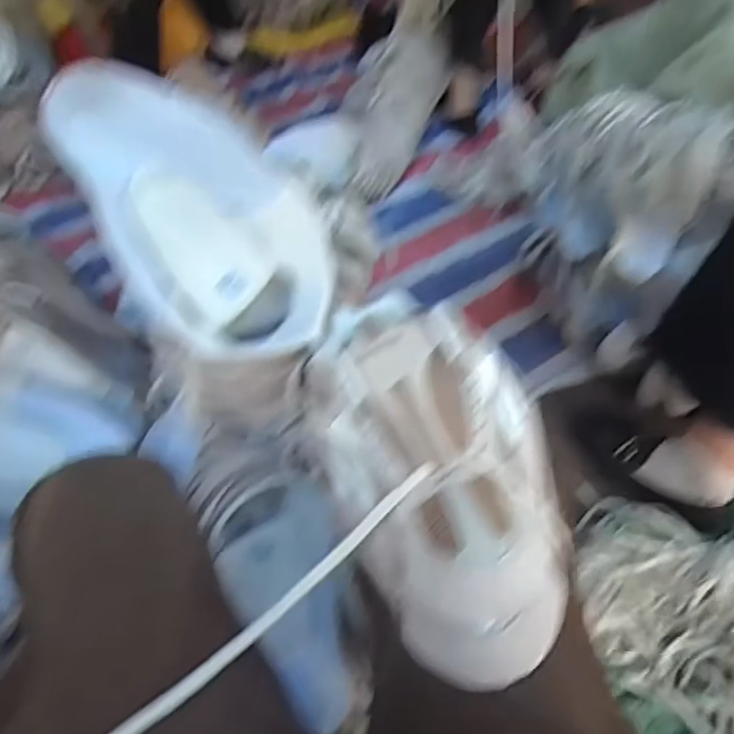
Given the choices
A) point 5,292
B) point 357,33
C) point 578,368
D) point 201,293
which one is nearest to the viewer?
point 201,293

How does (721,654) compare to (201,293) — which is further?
(721,654)

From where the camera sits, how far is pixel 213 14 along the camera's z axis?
152.5 centimetres

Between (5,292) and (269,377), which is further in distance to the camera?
(5,292)

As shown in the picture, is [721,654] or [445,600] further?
[721,654]

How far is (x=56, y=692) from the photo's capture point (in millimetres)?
376

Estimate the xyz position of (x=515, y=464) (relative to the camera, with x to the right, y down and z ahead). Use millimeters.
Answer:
(100, 65, 393)

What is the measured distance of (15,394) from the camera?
2.520 ft

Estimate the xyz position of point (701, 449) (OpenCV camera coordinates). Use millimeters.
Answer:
(454, 111, 794)

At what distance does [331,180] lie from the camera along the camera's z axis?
117.1 cm

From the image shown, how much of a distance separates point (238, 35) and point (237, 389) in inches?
58.51

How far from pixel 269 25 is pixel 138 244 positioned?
144.9 cm

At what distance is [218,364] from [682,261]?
0.665 m

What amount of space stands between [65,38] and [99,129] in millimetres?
1338

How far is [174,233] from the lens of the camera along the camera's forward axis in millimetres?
460

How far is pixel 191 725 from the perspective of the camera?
1.159ft

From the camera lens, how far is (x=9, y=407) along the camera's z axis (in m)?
0.761

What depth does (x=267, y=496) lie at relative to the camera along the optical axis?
57.2 cm

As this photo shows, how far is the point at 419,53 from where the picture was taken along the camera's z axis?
1273mm

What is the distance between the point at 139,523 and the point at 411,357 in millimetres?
236

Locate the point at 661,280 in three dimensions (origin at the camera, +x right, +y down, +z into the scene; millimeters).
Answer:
(416, -122, 828)

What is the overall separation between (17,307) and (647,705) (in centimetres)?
87.7

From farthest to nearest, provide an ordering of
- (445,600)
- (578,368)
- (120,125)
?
1. (578,368)
2. (120,125)
3. (445,600)
